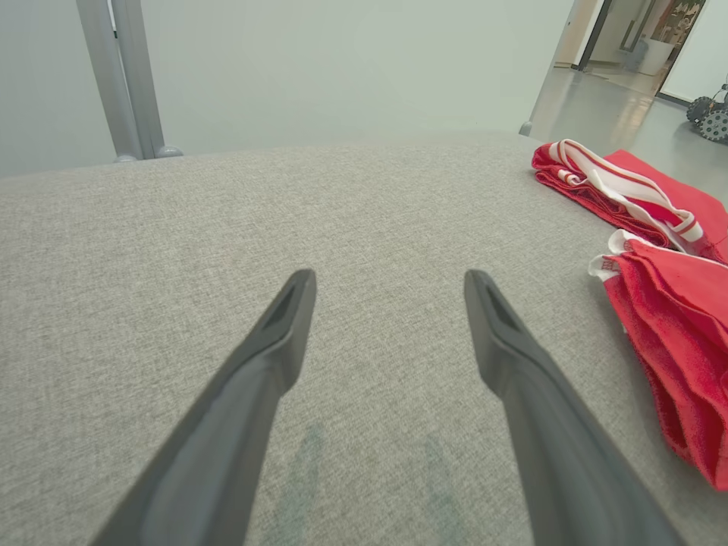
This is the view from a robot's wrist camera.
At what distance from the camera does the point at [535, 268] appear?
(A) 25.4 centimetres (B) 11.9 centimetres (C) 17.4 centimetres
A

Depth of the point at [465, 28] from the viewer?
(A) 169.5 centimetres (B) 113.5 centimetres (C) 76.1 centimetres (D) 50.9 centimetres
C

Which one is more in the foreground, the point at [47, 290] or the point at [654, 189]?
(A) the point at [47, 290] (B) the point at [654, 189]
A

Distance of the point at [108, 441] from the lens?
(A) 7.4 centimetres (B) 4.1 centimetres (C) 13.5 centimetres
C

